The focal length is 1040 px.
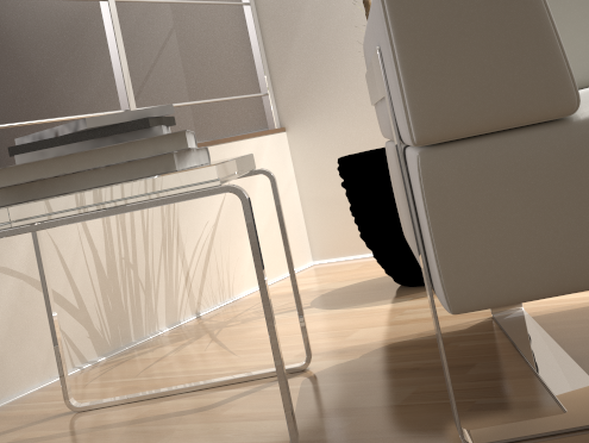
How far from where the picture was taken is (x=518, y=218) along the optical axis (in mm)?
1148

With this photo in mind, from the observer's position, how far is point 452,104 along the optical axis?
114 centimetres

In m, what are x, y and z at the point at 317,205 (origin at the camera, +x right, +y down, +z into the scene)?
(0.07, -0.05, 3.36)

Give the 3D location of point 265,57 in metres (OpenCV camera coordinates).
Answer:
(-0.09, -0.53, 3.36)

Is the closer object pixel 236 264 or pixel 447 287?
pixel 447 287

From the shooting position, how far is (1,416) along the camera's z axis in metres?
2.04

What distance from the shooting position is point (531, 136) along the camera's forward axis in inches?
45.1

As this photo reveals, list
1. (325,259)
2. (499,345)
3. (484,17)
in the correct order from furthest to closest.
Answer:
(325,259)
(499,345)
(484,17)

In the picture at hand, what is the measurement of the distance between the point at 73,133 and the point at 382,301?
116 centimetres

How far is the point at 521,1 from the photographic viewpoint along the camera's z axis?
3.69 ft

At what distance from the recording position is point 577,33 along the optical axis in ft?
5.65

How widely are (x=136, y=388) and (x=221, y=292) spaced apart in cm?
88

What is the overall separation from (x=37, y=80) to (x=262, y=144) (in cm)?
108

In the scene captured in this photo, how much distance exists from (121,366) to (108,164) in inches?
37.8

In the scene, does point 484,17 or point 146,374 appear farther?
point 146,374

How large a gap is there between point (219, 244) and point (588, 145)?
1.88 metres

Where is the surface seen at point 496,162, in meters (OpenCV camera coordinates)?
(0.22, -0.07, 1.15)

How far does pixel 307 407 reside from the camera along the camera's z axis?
1.66 metres

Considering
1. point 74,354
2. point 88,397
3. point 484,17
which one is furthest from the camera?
point 74,354

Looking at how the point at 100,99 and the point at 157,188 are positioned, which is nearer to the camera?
the point at 157,188

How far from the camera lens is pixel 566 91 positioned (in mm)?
1135

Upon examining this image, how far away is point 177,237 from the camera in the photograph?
2.77m

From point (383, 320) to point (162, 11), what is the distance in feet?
5.57
